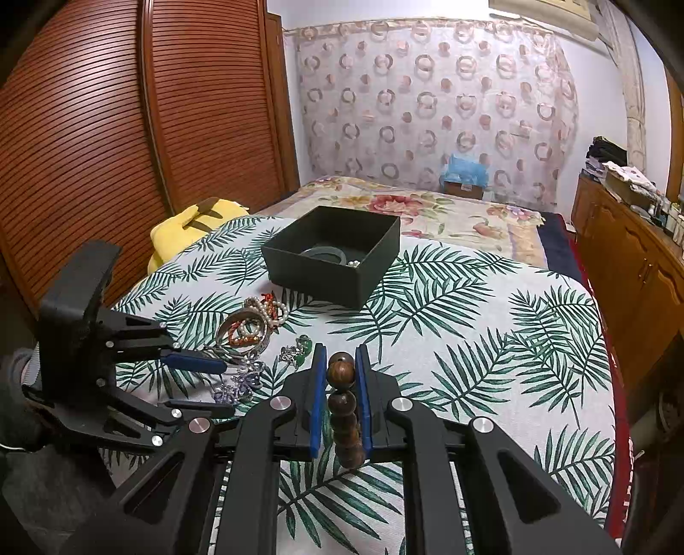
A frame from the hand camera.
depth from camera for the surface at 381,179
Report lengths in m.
About 2.088 meters.
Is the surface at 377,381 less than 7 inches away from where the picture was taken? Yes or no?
Yes.
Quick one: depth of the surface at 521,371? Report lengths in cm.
About 19.2 centimeters.
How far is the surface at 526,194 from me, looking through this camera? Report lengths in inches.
About 61.7 inches.
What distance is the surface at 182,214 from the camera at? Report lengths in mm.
About 690 millimeters.
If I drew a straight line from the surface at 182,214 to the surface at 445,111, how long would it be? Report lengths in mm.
About 1884 millimeters.
